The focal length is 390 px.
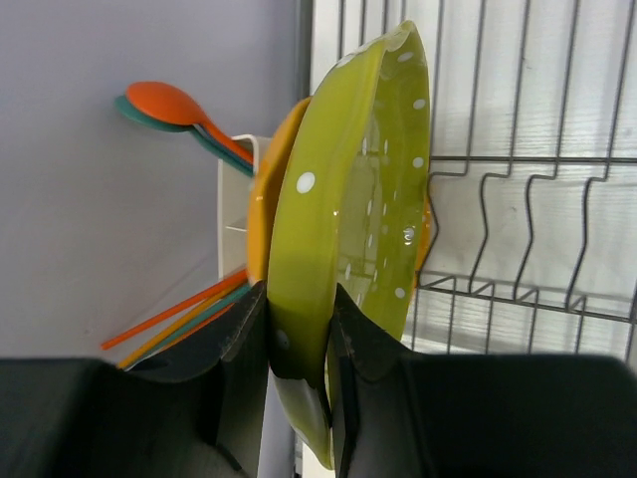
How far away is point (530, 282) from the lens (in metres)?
0.307

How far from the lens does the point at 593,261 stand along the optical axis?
286mm

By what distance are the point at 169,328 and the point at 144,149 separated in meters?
0.121

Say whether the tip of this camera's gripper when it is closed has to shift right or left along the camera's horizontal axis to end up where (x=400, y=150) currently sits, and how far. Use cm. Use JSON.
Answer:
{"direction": "right", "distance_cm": 5.6}

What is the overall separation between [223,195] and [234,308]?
180mm

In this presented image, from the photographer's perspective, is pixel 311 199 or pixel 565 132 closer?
pixel 311 199

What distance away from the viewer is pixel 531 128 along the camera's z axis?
11.53 inches

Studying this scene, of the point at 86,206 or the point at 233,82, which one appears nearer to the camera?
the point at 86,206

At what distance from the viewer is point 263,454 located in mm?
445

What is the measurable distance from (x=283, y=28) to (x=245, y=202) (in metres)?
0.204

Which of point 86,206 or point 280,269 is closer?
point 280,269

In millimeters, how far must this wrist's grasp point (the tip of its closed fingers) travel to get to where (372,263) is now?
96

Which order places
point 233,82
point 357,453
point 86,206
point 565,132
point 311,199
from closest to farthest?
point 357,453
point 311,199
point 86,206
point 565,132
point 233,82

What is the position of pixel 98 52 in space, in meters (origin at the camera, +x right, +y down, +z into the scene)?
(-0.128, -0.114, 0.227)

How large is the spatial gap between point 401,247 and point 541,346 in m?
0.159

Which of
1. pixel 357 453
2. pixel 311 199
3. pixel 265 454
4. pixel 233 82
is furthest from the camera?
pixel 265 454

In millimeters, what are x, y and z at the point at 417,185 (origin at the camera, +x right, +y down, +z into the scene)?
(65, -38, 246)

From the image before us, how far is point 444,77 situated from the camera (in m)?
0.319

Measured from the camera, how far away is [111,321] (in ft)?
0.826

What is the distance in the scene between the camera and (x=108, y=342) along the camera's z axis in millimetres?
250

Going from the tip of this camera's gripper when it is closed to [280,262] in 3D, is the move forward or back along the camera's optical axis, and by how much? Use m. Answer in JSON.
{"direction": "back", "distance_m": 0.038}

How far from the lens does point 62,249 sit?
0.221 m

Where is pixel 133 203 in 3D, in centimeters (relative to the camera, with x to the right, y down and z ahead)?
(-12.1, -2.8, 25.8)

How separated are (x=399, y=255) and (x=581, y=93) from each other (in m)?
0.181

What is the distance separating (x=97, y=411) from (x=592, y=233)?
13.26 inches

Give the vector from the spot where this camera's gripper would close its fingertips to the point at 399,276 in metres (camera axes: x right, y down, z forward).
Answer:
(0.061, 0.003, 0.105)

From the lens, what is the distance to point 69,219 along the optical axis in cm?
22.2
